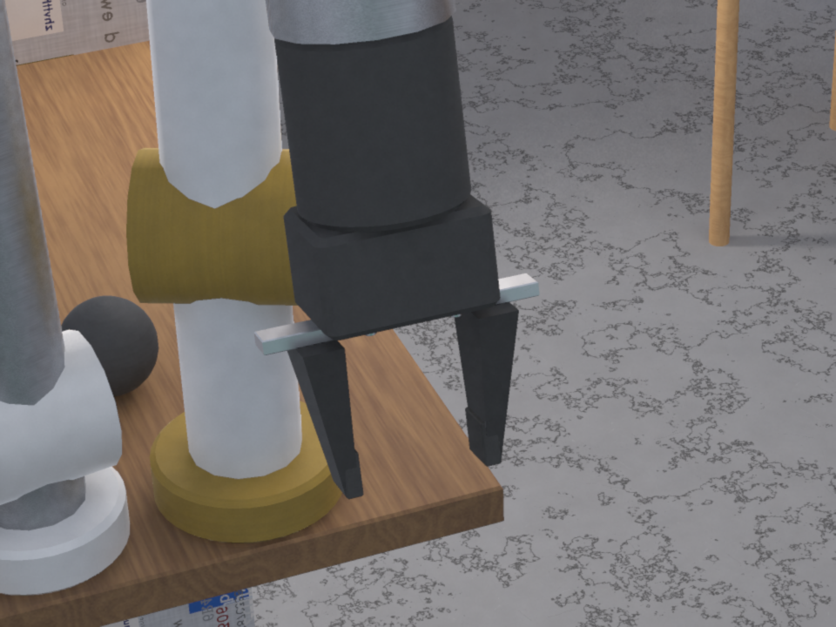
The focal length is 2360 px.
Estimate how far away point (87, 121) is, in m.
2.002
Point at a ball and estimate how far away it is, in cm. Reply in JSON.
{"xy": [117, 339], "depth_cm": 160.9}
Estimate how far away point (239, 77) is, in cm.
137.0
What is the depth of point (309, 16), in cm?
84.1
